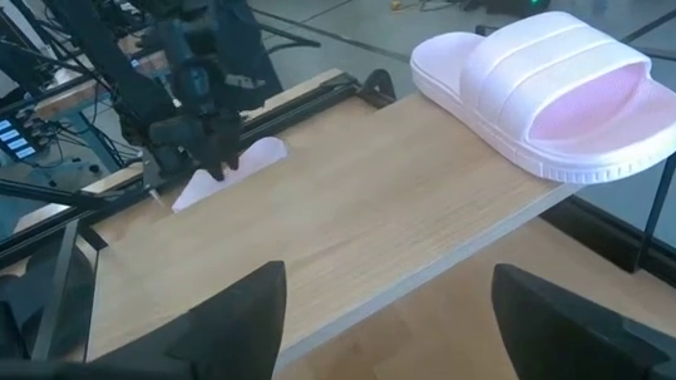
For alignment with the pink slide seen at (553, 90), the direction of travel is right.
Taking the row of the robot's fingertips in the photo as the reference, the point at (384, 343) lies below it.
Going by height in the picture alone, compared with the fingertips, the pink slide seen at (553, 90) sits higher.
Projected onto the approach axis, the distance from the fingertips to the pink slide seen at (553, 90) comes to 16 cm.
